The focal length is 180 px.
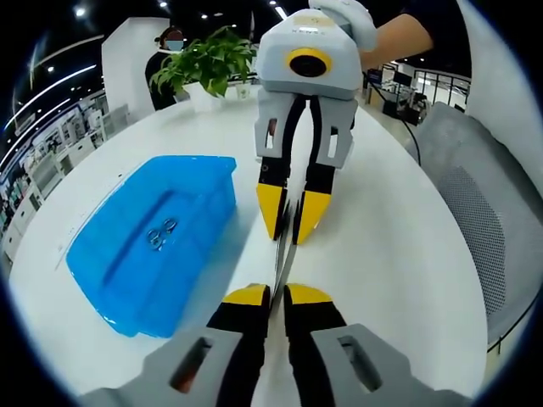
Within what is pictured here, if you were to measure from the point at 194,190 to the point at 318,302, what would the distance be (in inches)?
6.98

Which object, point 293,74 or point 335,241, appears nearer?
point 293,74

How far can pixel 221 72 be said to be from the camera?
44.9 centimetres

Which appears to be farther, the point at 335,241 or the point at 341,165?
the point at 335,241

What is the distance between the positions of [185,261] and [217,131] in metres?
0.36

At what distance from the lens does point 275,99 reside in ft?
0.43

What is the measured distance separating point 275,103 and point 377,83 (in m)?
6.59

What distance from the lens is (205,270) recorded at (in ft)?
0.44

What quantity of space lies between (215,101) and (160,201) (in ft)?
1.74

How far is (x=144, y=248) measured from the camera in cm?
14.2

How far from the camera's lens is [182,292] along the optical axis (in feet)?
0.35

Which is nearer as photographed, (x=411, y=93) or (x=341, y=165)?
(x=341, y=165)

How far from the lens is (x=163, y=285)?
0.09 metres

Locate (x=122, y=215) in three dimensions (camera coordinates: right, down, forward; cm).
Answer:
(-16.4, 1.2, 14.1)

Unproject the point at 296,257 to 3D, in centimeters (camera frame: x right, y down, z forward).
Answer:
(1.8, 4.4, 14.4)

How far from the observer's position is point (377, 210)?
0.595 feet

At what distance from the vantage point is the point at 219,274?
13.2cm

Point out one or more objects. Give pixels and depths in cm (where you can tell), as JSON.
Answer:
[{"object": "person", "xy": [168, 47]}, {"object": "potted plant", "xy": [208, 60], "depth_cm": 40.4}, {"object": "tweezers", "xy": [282, 253], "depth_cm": 14.8}]
